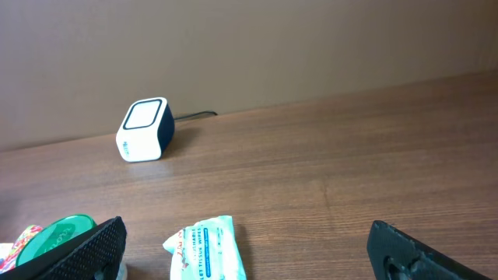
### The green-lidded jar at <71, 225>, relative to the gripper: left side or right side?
left

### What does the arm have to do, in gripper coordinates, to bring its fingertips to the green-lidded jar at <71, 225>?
left 6.7 in, down 4.2 in and forward 4.4 in

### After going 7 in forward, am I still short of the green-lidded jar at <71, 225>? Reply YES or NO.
NO

